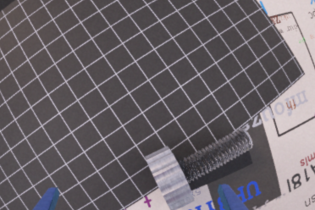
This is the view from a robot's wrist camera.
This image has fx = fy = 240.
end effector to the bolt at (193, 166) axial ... 0.041 m
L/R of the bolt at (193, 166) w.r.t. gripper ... right
